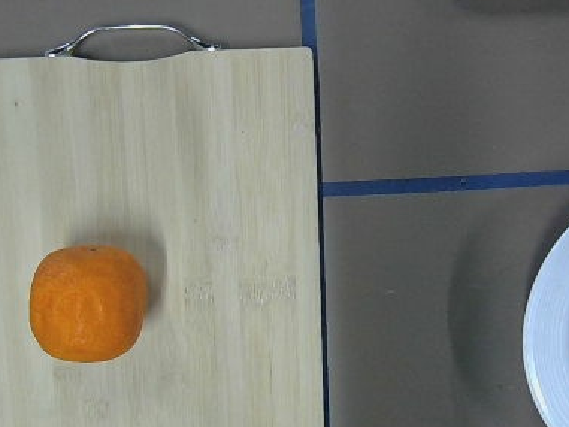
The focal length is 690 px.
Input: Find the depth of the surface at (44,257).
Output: 17.7 inches
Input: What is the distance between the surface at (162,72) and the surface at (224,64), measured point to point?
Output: 1.6 inches
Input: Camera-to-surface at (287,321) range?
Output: 18.9 inches
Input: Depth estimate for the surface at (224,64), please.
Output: 18.0 inches
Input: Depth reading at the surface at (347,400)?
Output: 19.4 inches
